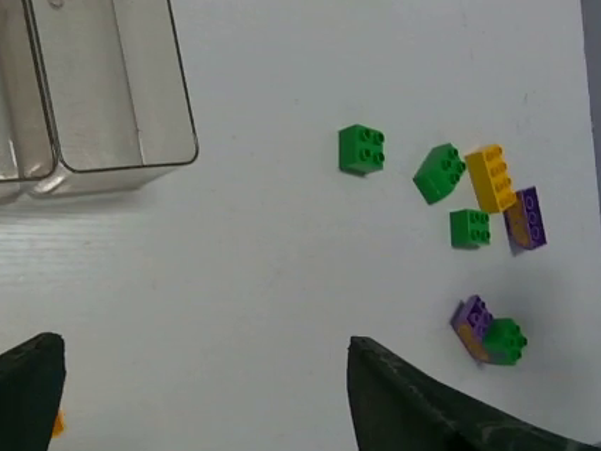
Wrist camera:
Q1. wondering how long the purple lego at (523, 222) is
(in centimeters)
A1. 6 cm

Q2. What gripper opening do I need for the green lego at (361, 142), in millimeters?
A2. 35 mm

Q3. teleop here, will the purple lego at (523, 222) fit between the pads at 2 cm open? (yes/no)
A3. no

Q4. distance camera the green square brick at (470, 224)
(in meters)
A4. 0.52 m

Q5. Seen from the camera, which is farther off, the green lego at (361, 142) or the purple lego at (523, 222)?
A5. the purple lego

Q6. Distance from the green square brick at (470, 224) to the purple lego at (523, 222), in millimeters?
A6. 95 mm

